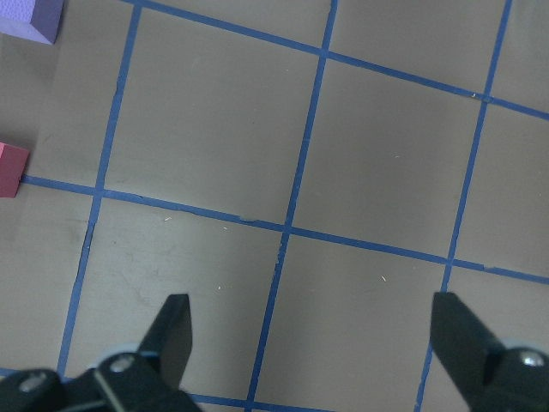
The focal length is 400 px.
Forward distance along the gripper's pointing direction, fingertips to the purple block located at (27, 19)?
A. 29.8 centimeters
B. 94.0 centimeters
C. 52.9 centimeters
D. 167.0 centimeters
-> A.
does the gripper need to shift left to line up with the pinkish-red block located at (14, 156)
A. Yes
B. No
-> A.
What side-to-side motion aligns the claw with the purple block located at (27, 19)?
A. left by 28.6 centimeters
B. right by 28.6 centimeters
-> A.
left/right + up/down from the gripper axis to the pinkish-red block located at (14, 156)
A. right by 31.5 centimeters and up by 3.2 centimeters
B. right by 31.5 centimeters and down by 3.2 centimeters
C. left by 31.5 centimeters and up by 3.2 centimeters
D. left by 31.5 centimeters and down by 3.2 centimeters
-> C.
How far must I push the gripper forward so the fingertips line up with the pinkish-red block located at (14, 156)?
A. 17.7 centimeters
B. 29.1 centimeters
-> B.
